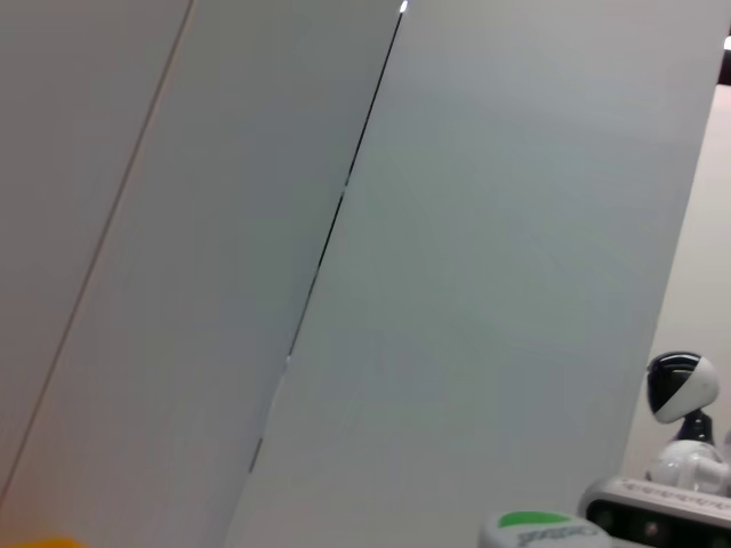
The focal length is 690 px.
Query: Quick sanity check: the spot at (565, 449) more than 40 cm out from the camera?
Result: Yes.
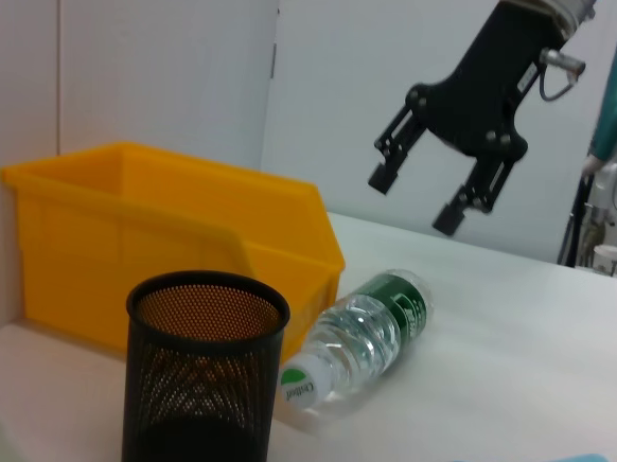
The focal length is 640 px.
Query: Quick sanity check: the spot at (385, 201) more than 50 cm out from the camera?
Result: Yes.
